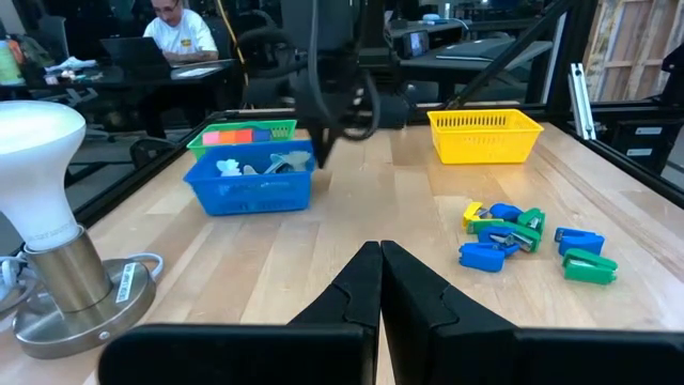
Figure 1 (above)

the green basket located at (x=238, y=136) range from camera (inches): 21.3
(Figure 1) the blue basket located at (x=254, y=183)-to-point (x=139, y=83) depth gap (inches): 63.5
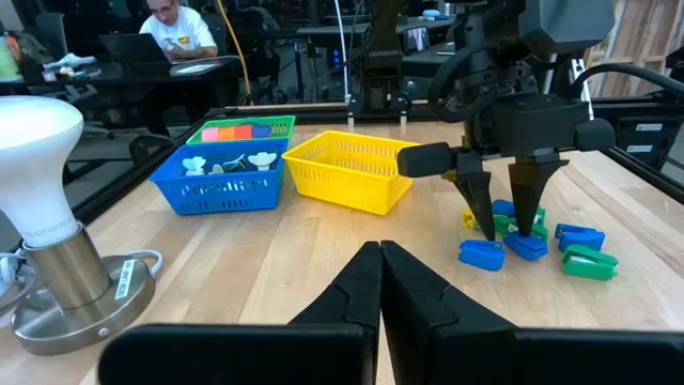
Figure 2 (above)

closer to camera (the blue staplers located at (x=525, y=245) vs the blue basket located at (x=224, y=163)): blue staplers
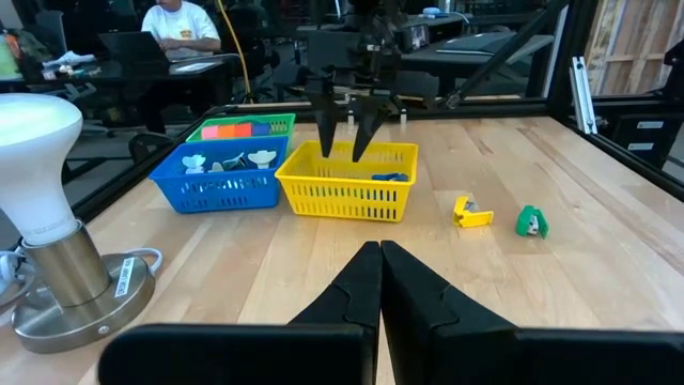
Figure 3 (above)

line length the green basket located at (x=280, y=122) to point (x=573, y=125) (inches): 20.9
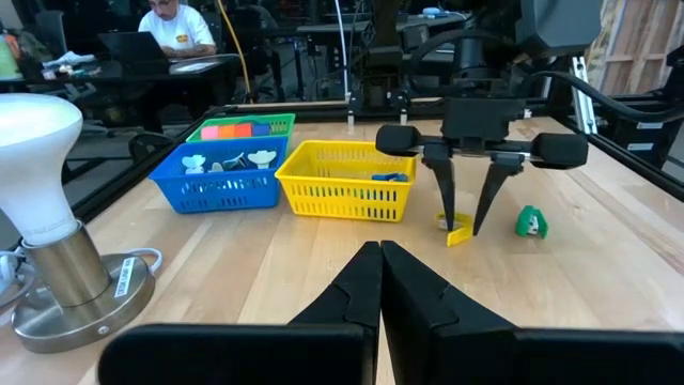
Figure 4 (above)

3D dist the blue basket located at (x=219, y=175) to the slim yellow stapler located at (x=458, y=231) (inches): 10.5
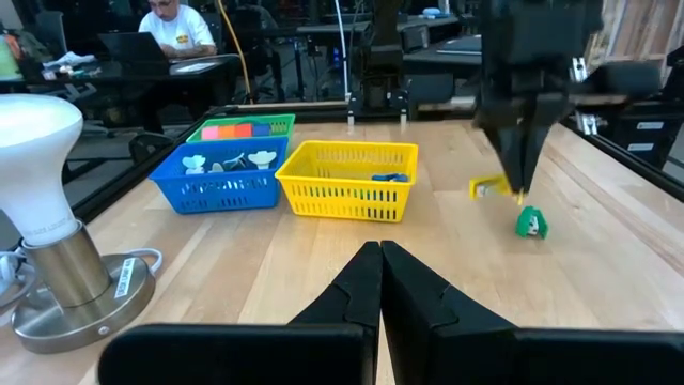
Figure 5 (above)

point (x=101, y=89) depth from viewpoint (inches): 87.9
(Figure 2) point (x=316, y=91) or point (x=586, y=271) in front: point (x=586, y=271)
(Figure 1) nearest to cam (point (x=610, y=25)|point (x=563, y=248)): point (x=563, y=248)
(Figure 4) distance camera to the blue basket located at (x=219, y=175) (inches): 15.5
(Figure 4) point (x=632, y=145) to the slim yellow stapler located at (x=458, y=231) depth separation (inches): 13.4
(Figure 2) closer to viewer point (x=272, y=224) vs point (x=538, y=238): point (x=538, y=238)
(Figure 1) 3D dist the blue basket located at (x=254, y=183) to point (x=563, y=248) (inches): 13.0
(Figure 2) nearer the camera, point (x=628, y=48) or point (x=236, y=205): point (x=236, y=205)
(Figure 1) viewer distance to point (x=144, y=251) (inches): 14.6
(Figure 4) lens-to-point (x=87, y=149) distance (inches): 135.3
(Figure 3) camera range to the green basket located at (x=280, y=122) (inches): 23.0
